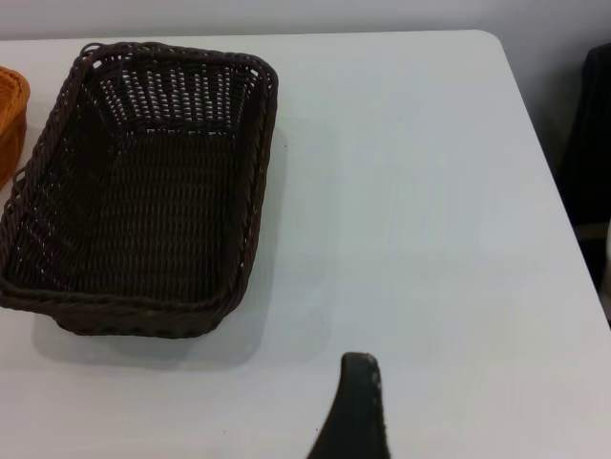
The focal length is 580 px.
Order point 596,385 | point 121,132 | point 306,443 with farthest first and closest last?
point 121,132 → point 306,443 → point 596,385

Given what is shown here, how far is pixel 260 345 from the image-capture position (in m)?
0.50

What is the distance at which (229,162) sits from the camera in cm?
61.5

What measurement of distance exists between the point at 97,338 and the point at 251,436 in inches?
6.35

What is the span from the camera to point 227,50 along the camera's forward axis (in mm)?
723

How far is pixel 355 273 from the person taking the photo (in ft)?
1.78

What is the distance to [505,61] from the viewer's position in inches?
27.73

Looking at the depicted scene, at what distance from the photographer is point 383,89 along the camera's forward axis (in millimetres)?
679

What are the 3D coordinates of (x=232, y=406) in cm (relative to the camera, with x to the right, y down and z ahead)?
(-5.5, 14.0, 47.3)

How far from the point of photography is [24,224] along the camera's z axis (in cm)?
47.9

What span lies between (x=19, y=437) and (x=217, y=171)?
0.30m

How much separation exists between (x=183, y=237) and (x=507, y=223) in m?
0.32

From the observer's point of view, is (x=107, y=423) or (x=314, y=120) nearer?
(x=107, y=423)

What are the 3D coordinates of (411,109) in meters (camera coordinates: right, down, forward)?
(0.127, -0.142, 0.661)

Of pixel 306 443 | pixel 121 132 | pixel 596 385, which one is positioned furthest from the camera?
pixel 121 132

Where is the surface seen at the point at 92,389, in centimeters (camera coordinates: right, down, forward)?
(-17.1, 12.8, 48.2)

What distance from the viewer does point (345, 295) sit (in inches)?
20.80

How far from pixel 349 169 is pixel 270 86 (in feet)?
0.40

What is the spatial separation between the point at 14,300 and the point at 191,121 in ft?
0.93

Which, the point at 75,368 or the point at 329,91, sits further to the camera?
the point at 329,91

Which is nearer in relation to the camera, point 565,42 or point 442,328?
point 442,328

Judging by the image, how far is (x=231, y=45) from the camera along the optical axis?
0.73 metres

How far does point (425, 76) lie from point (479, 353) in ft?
1.14
